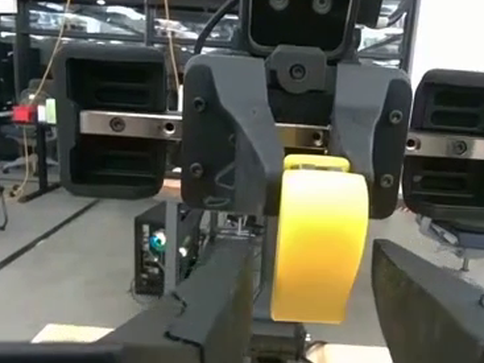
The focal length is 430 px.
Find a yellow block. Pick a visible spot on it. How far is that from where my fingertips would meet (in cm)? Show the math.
Where the fingertips would meet: pixel (316, 257), depth ≈ 11.0 cm
Yellow block: pixel (322, 231), depth ≈ 8.7 cm
Ahead = object depth - fingertip depth = 8.7 - 11.0 = -2.3 cm
Right of the fingertips ≈ -0.1 cm
Down from the fingertips ≈ -0.9 cm
Straight-line distance = sqrt(ahead^2 + right^2 + down^2) = sqrt((-2.3)^2 + (-0.1)^2 + (-0.9)^2) = 2.5 cm
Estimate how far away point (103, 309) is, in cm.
242.4
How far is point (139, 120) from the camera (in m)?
0.17
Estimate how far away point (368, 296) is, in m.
2.70
